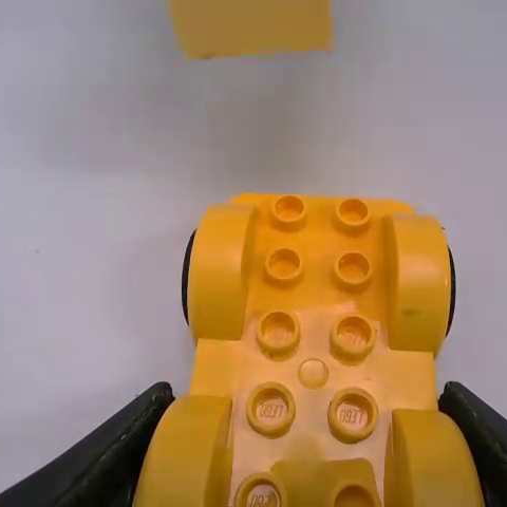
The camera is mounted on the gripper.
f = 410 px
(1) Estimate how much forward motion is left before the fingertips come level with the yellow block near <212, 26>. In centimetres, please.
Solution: 3.2
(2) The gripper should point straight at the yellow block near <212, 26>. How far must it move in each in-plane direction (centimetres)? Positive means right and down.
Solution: (-2.0, -7.9)
